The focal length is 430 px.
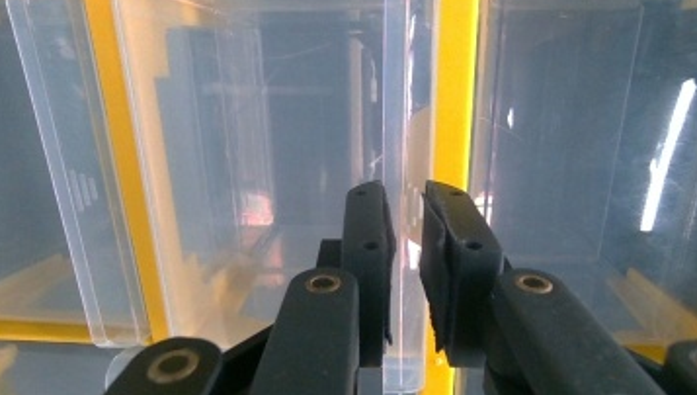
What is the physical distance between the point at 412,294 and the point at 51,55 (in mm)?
120

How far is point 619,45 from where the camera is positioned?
0.578 feet

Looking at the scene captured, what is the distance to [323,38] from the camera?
182 mm

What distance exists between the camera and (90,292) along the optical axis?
0.143 meters

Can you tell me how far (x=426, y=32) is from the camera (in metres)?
0.098

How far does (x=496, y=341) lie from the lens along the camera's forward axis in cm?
7.1

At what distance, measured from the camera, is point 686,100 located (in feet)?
0.572

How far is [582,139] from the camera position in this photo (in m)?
0.188

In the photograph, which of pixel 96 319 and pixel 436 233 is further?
pixel 96 319

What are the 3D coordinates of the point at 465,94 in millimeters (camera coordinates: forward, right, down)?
(115, 32, -28)

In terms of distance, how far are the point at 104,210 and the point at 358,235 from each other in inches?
3.85

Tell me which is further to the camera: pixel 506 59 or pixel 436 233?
pixel 506 59

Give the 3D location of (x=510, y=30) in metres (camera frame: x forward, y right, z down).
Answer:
(0.183, 0.071, -0.073)

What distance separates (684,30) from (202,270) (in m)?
0.219

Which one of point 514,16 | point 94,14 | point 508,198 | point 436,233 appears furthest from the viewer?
point 508,198

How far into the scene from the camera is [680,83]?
0.570 feet
